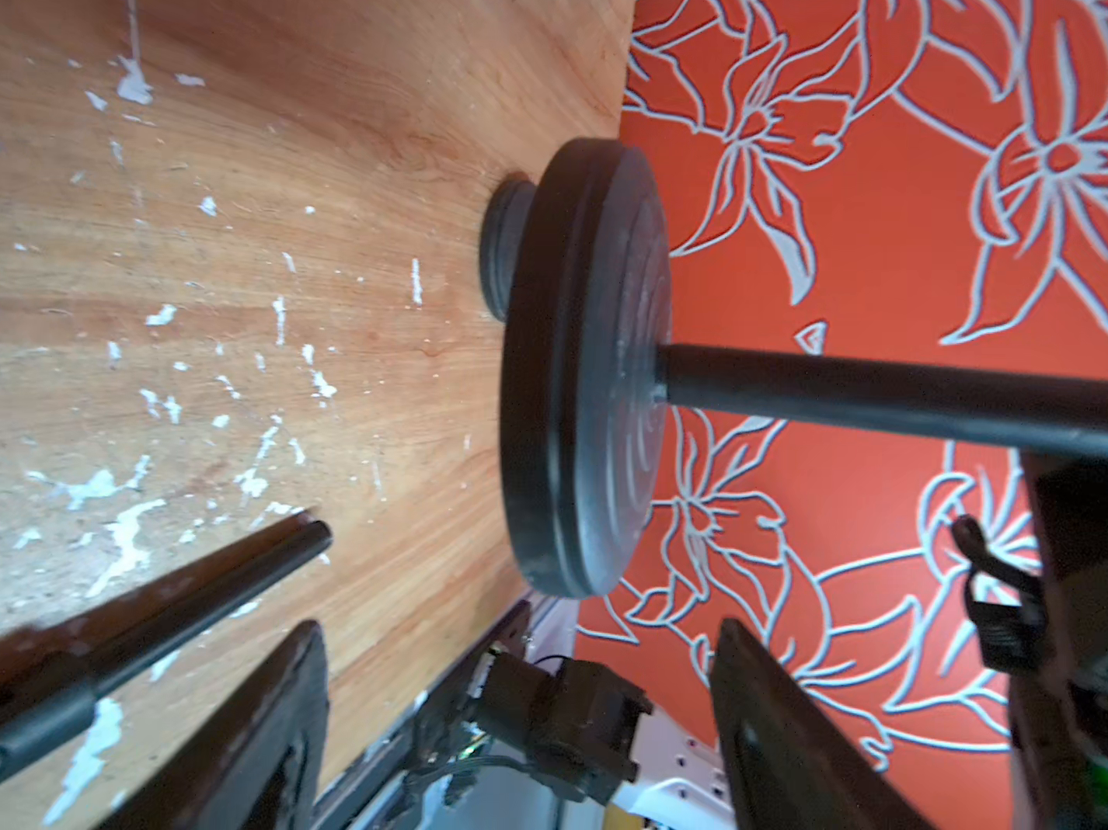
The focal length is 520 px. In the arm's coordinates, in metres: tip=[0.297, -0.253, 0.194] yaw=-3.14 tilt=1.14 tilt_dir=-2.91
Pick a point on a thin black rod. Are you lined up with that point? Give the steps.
Thin black rod: pixel (117, 660)
Spot straight below the gripper: (27, 454)
Offset right in the image ~ 0.006 m
Offset up in the image ~ -0.076 m
Image right, in the arm's axes = (cos(yaw), sin(yaw)) = (cos(-3.14), sin(-3.14)) = (-1.000, -0.002)
Image up, in the arm's axes = (-sin(yaw), cos(yaw)) = (0.002, -1.000)
Move = offset right * image right + offset up * image up = 0.006 * (-1.000, -0.002) + (-0.076) * (0.002, -1.000) = (-0.006, 0.076) m
Goal = tip + move = (0.297, -0.253) + (-0.006, 0.076) = (0.291, -0.177) m
Distance to move = sqrt((-0.006)**2 + 0.076**2) = 0.076 m
Lined up (within 0.02 m)? 0.076 >= 0.02, so no
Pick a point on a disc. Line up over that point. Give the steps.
Disc: pixel (589, 297)
Spot straight below the gripper: (27, 454)
Offset right in the image ~ 0.031 m
Offset up in the image ~ 0.055 m
Image right, in the arm's axes = (cos(yaw), sin(yaw)) = (cos(-3.14), sin(-3.14)) = (-1.000, -0.002)
Image up, in the arm's axes = (-sin(yaw), cos(yaw)) = (0.002, -1.000)
Move = offset right * image right + offset up * image up = 0.031 * (-1.000, -0.002) + 0.055 * (0.002, -1.000) = (-0.031, -0.055) m
Goal = tip + move = (0.297, -0.253) + (-0.031, -0.055) = (0.266, -0.308) m
Distance to move = sqrt((-0.031)**2 + (-0.055)**2) = 0.063 m
Lined up to begin with (within 0.02 m)? 0.063 >= 0.02, so no
